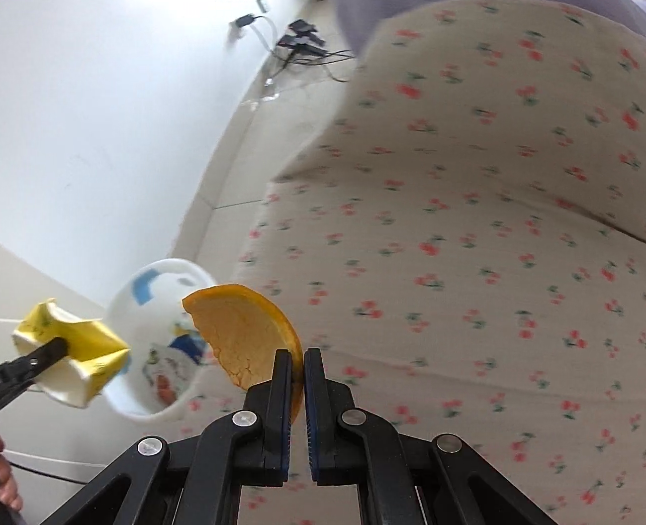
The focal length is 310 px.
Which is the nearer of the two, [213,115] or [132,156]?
[132,156]

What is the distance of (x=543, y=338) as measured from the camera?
157 millimetres

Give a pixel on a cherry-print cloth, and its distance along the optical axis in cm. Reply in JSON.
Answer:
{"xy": [495, 254], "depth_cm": 19.5}

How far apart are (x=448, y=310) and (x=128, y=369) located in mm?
368

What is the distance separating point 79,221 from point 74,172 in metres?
0.10

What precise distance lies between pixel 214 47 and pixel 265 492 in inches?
45.17

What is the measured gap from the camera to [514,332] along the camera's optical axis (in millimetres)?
167

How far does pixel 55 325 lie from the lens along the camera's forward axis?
0.18 meters

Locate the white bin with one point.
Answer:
[157, 364]

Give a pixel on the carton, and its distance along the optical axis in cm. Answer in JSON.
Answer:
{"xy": [72, 344], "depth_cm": 18.6}

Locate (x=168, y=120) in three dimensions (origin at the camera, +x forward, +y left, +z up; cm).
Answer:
(65.9, 38.8, 37.4)

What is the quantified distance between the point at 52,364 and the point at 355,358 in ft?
0.80

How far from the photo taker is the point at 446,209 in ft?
0.73

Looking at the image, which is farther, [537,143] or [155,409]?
[155,409]

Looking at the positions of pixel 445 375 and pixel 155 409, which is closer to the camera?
pixel 445 375

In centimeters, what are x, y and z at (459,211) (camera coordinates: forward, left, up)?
(21.9, -10.6, 4.0)

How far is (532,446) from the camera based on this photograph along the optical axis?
5.05 inches

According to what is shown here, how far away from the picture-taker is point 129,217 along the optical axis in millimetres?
563

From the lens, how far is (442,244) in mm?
212

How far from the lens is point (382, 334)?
19.5cm
